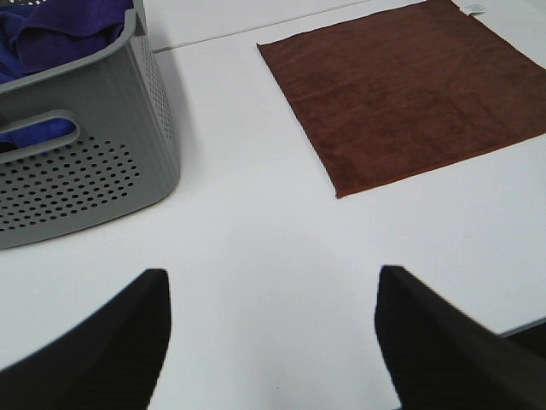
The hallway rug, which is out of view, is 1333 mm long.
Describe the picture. A brown cloth lies flat on a white table beside a grey perforated basket holding blue and purple fabric, with two dark gripper fingers in the foreground.
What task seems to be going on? Probably folding or sorting cloths
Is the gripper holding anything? No, the gripper is empty and not touching anything.
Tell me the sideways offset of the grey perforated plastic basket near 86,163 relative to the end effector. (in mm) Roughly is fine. From here, 166 millimeters to the left.
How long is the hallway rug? 1333 mm
